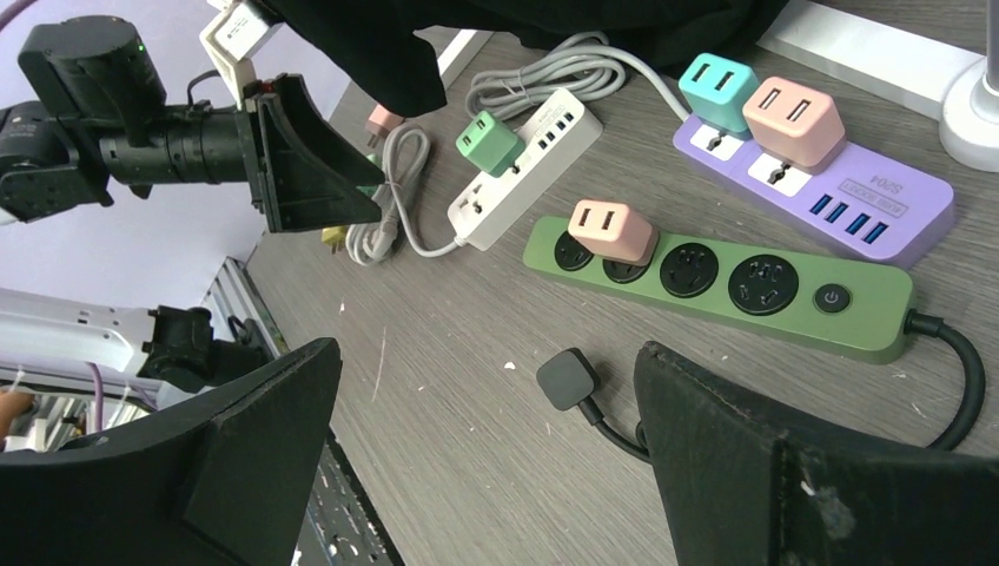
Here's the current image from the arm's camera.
(1) If this image had been mistakenly mirrored left-to-right, on which side of the teal plug at pixel (719, 83) would the purple power strip appear, left or right?
Options: right | left
Solution: left
(2) In OpenGL-style texture coordinates with v = 0 at the bottom of the image, which has the smaller v, the pink plug at pixel (612, 230) or the teal plug at pixel (719, 83)?
Options: the pink plug | the teal plug
Solution: the pink plug
(3) Measuring how far the purple power strip is from the teal plug at pixel (719, 83), with the tape's end hooked on the purple power strip, which way does the tape run across the photo: right or left?
Options: right | left
Solution: left
